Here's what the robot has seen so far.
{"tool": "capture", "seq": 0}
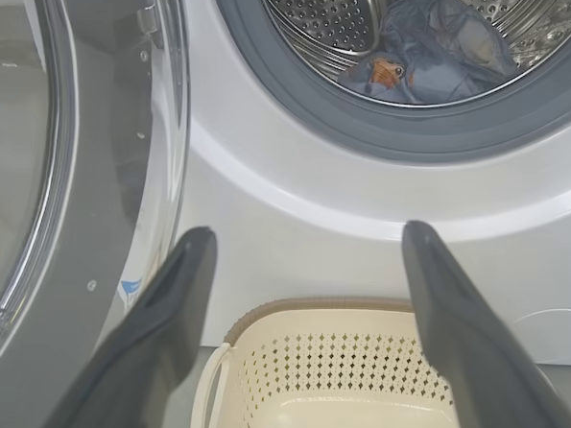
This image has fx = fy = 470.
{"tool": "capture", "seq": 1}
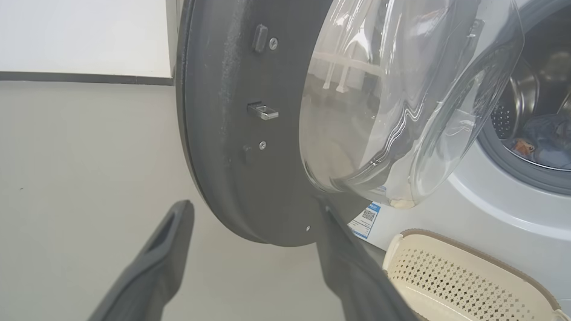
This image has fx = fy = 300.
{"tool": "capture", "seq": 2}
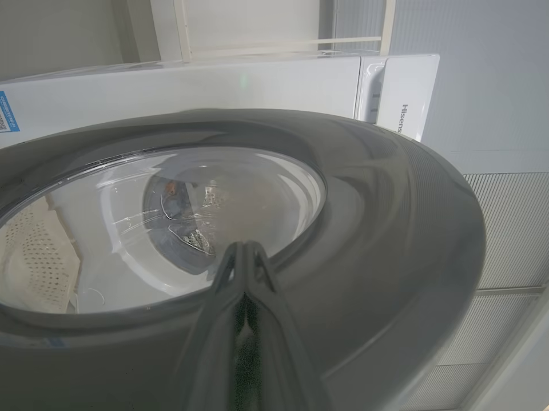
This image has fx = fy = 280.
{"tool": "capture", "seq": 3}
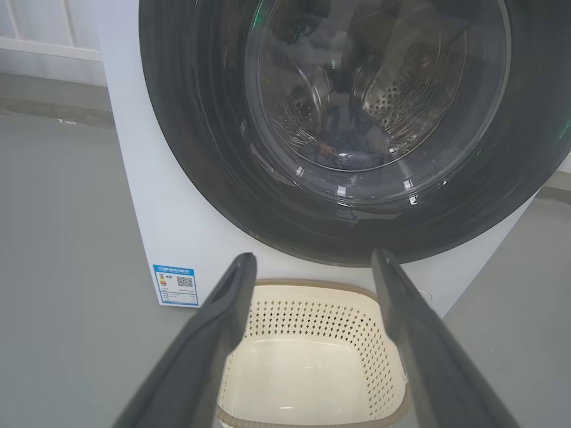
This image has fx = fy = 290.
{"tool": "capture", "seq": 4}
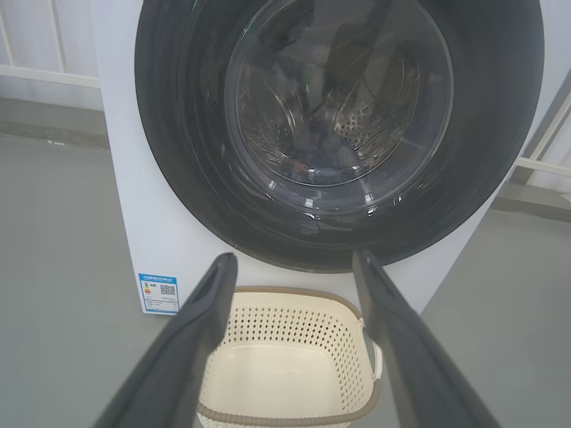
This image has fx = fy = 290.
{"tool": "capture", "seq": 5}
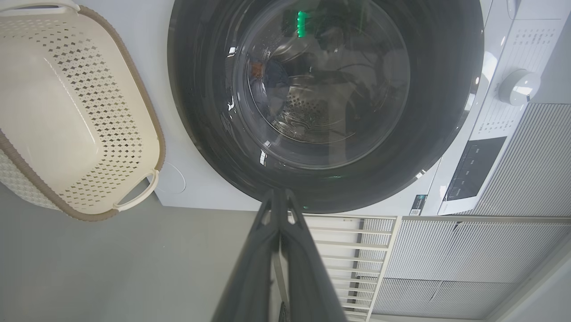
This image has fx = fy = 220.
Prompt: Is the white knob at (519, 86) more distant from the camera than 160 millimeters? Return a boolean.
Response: True

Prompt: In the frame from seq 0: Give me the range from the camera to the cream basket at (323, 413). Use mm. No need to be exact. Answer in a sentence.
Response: The camera sees the cream basket at (323, 413) at a depth of 529 millimeters.

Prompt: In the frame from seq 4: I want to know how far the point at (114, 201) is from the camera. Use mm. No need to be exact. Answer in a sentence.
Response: In camera coordinates, the point at (114, 201) has a depth of 860 millimeters.

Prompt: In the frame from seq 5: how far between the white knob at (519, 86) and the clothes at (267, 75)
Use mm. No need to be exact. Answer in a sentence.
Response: distance from the white knob at (519, 86) to the clothes at (267, 75) is roughly 382 millimeters

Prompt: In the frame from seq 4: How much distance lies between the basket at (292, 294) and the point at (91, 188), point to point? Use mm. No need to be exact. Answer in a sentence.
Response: The point at (91, 188) lies at a distance from the basket at (292, 294) of about 722 millimeters.

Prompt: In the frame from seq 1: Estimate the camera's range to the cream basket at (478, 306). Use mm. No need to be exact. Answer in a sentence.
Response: The estimated depth of the cream basket at (478, 306) from the camera is 612 millimeters.

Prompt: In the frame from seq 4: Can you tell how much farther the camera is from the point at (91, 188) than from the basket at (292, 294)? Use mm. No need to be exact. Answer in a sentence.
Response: Measured from the camera, the point at (91, 188) sits behind the basket at (292, 294) by 343 millimeters.

